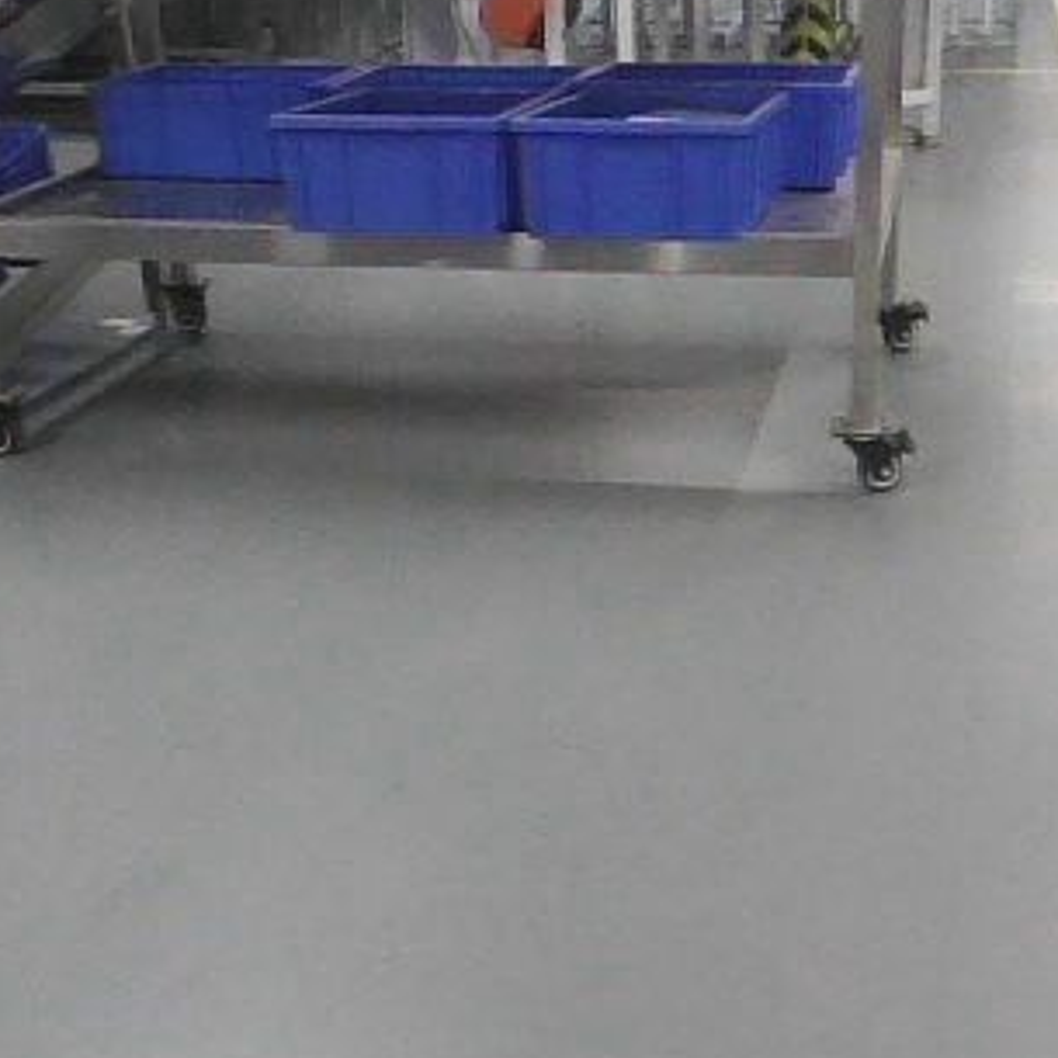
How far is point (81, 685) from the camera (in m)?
2.101
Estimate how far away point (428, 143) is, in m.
2.486
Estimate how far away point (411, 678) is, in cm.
204.6
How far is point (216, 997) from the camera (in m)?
1.539
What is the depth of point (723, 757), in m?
1.933
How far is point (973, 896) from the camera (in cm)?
165.4
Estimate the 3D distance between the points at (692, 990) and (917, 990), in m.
0.202
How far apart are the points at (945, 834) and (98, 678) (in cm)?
105.7
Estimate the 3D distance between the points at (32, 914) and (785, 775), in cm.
78.6
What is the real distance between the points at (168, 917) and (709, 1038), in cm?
56.3
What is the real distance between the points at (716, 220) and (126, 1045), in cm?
151.3
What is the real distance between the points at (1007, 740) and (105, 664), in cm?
110.9
